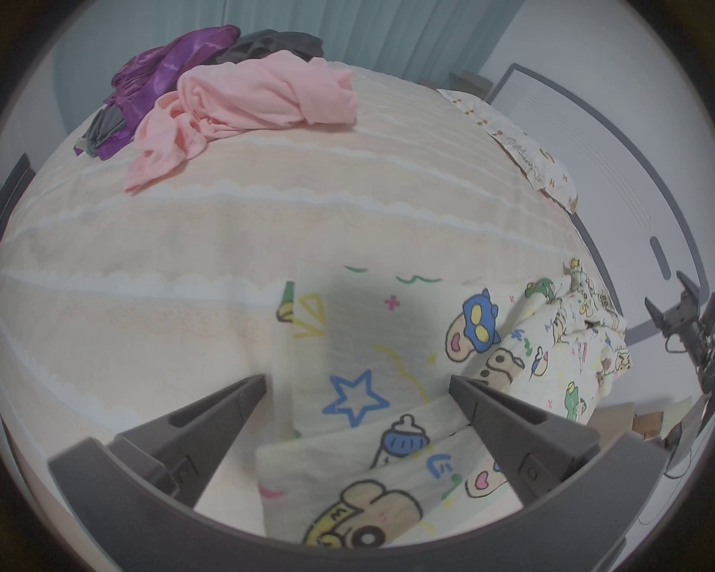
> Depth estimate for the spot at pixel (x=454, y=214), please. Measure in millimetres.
177 millimetres
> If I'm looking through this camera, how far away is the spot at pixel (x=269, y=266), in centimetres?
11 centimetres
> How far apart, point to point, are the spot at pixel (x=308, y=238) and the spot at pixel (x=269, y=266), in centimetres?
3 centimetres
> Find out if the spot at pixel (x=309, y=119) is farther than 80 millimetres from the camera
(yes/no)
yes
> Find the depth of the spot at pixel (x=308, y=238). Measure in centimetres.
12 centimetres
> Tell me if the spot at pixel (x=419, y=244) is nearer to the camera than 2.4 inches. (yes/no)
no
